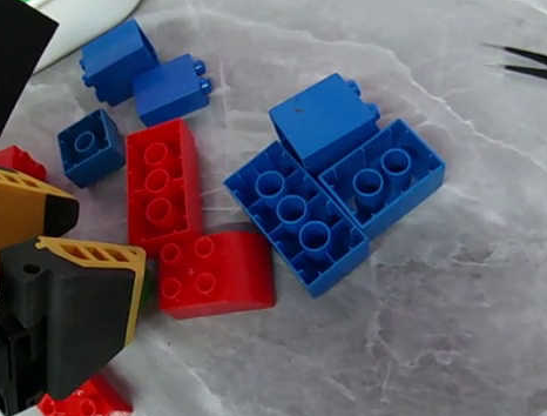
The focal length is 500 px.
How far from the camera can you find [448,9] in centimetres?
26.7

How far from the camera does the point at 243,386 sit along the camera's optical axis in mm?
206

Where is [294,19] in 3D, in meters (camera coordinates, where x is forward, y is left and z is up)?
(0.288, -0.015, 0.116)

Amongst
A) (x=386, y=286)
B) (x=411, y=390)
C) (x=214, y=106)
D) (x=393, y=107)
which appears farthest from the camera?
(x=214, y=106)

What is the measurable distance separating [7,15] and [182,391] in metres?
0.17

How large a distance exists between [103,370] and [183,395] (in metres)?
0.04

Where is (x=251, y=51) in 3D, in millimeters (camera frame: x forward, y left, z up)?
(284, 11, 93)

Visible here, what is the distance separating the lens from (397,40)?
0.26m

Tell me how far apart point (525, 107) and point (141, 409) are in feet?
0.80

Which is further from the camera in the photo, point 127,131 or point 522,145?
point 127,131

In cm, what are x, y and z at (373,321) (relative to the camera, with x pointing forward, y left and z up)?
(20.5, -4.3, -4.7)

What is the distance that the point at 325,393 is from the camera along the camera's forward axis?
0.648 feet

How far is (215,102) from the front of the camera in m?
0.27

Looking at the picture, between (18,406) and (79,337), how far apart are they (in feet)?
0.12

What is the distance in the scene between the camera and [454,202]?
0.22 metres

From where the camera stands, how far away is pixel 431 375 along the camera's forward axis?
0.19 m

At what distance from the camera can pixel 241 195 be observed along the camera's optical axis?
22.5cm

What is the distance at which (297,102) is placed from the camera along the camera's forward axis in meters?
0.22

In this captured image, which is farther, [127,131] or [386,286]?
[127,131]

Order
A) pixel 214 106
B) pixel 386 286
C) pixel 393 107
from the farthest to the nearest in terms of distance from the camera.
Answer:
pixel 214 106 > pixel 393 107 > pixel 386 286

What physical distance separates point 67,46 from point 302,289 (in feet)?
0.78

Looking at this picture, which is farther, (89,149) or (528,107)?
(89,149)

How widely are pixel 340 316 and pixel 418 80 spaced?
0.430 feet
